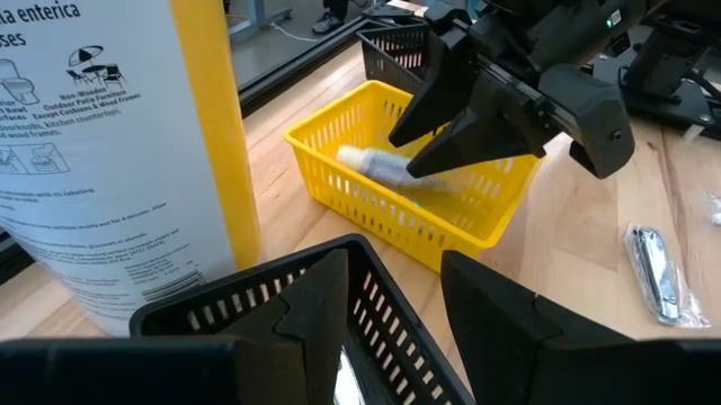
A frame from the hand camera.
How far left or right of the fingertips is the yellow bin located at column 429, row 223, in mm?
27 right
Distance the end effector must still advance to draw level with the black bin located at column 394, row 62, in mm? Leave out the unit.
277
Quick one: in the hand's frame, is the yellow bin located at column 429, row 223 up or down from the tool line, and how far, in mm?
25 down
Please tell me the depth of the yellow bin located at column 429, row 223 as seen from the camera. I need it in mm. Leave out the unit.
208
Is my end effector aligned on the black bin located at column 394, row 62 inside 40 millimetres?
Nope
